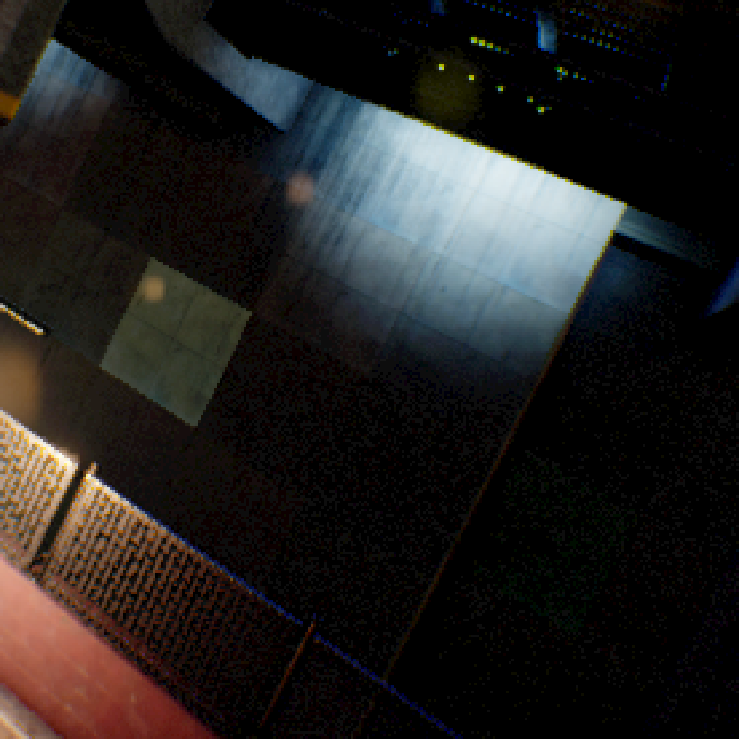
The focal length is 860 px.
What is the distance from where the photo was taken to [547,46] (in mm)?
12383

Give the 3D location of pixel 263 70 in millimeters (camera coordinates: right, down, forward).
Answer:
(-2171, -6148, 16795)

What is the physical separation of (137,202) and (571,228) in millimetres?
10011

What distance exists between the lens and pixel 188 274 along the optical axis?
19.9 meters

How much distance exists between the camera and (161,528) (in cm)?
783

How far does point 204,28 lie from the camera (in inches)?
556

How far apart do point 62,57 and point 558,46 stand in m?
14.2

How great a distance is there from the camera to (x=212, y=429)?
19.8 m

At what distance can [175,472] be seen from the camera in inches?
787

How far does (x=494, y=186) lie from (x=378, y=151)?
260cm

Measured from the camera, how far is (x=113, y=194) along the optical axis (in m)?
20.4

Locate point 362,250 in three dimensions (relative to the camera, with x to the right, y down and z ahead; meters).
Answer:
(-0.23, -2.70, 18.92)

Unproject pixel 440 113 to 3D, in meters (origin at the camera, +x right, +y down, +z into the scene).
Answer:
(1.08, -4.14, 13.68)

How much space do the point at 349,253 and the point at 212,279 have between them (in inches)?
132

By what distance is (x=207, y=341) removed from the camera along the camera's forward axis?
19803 millimetres

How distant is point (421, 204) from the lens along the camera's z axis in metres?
18.6
